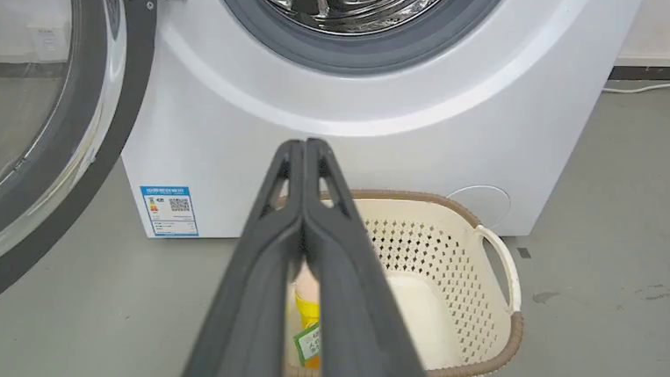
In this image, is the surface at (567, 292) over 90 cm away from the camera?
No
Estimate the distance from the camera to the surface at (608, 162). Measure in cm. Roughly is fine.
92
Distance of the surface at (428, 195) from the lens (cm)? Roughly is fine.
59
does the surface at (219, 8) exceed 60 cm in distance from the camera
No
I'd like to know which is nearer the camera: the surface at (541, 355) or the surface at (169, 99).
surface at (169, 99)
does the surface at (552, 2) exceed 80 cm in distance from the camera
No
